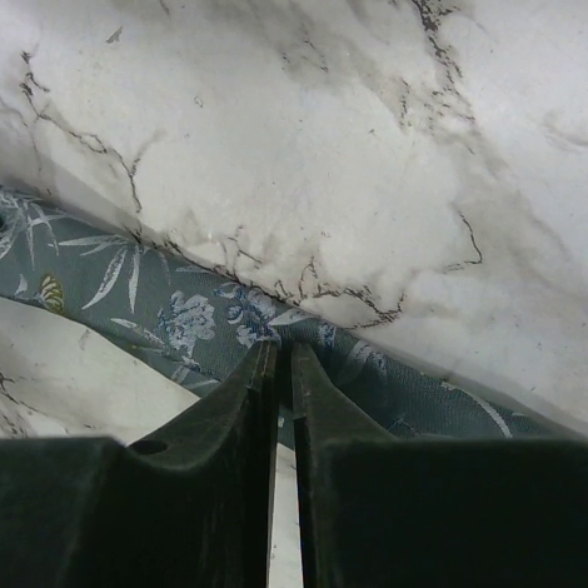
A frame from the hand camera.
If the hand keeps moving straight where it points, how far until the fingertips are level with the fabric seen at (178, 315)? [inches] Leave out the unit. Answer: 0.5
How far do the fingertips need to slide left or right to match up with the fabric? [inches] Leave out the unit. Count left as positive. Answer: 1.3
